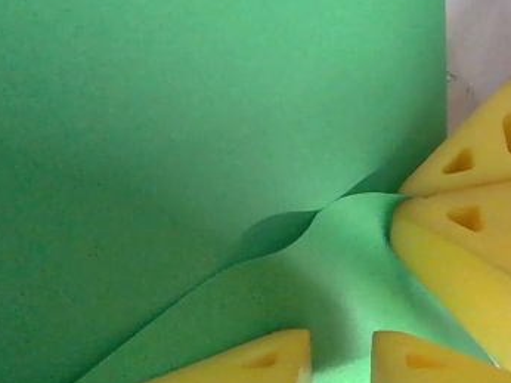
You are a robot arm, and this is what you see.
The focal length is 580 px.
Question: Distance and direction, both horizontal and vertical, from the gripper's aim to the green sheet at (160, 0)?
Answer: Left 2.2 cm / up 5.7 cm

